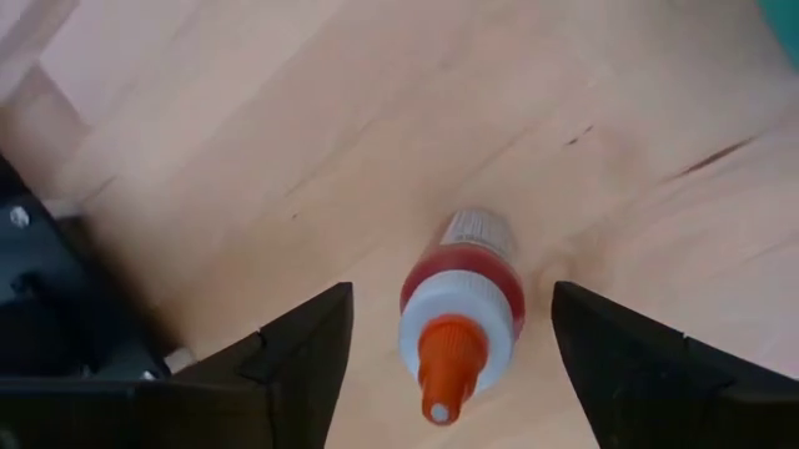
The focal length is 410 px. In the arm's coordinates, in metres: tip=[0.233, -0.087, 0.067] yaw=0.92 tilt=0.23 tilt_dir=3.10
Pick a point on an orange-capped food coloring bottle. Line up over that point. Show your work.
Orange-capped food coloring bottle: at (462, 298)
Where the gripper would land: (440, 299)
Error right in the picture: about 0.006 m
Error up in the picture: about 0.005 m
Picture right, in the arm's axes = (cos(yaw), sin(yaw)) = (cos(0.92), sin(0.92)) = (0.606, 0.796)
Picture up, in the arm's axes = (-sin(yaw), cos(yaw)) = (-0.796, 0.606)
Move = error right * picture right + error up * picture up = 0.006 * (0.606, 0.796) + 0.005 * (-0.796, 0.606) = (0.000, 0.008) m
Target = tip + move = (0.233, -0.087) + (0.000, 0.008) = (0.233, -0.079) m
Length of the move = sqrt(0.000^2 + 0.008^2) = 0.008 m
Lined up to begin with (within 0.02 m)? 0.008 < 0.02, so yes
